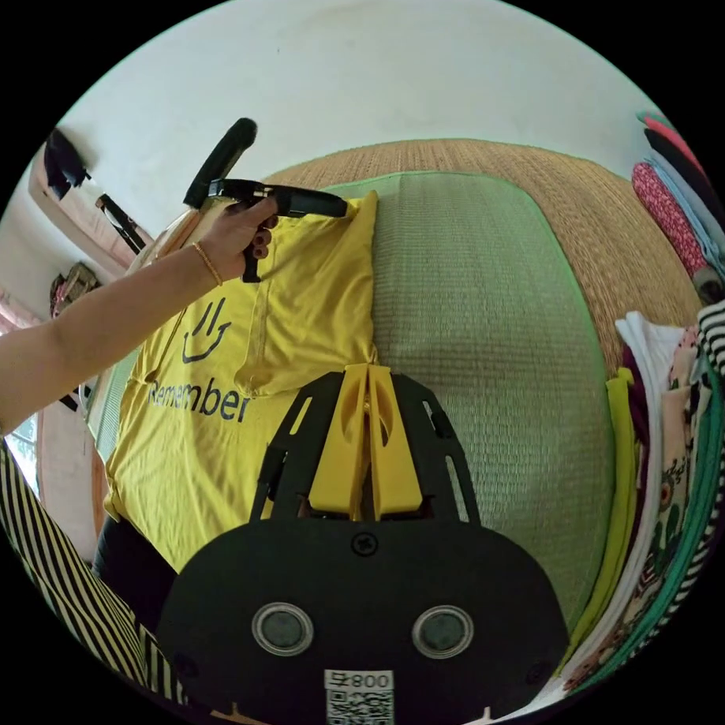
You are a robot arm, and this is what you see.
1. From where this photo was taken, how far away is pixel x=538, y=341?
approximately 19.9 centimeters
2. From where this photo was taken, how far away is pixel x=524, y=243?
approximately 25.2 centimeters
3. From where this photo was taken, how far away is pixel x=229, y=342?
approximately 33.3 centimeters
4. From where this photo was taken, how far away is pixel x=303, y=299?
approximately 31.0 centimeters
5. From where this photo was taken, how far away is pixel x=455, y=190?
approximately 33.8 centimeters
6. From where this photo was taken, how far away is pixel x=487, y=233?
approximately 27.5 centimeters
